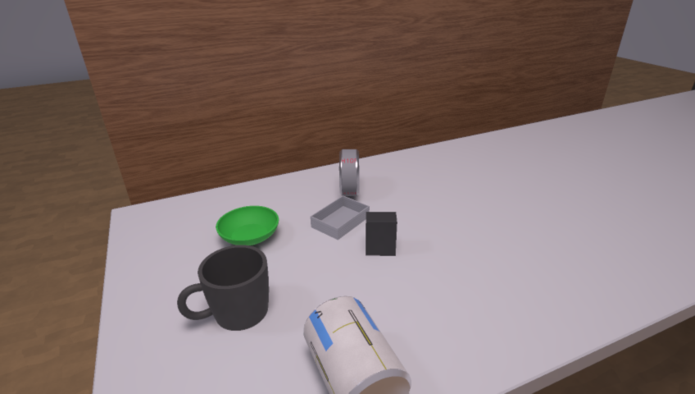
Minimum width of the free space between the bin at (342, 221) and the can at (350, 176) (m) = 0.009
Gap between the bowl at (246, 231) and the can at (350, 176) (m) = 0.126
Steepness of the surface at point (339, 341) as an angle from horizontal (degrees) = 25
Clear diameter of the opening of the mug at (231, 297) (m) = 0.071
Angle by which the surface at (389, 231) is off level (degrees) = 90
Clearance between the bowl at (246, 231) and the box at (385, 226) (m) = 0.137
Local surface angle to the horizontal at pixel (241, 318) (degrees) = 83
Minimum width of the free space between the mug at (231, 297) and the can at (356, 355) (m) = 0.073
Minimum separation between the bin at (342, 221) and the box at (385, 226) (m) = 0.042
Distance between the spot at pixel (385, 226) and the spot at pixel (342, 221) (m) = 0.123
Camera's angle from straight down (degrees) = 59
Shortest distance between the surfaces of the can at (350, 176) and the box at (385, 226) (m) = 0.120
